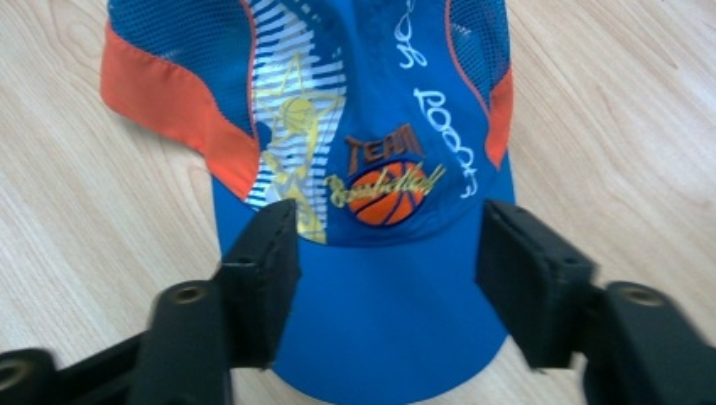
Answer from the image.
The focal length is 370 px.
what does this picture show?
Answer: it shows a gripper's black jaws positioned around the brim of a colorful sports cap.
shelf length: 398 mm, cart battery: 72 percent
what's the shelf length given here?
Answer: the shelf length is 398 mm.
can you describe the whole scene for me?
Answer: a blue and orange cap with mesh panels is lying flat with its brim toward the camera. it has a basketball design and some lettering on the front, and the two dark jaws of a gripper reach in from the bottom on either side of the brim.
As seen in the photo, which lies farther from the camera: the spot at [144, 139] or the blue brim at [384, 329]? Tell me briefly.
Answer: The spot at [144, 139] is the more distant one.
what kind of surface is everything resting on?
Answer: it's a light surface with a wood grain look.
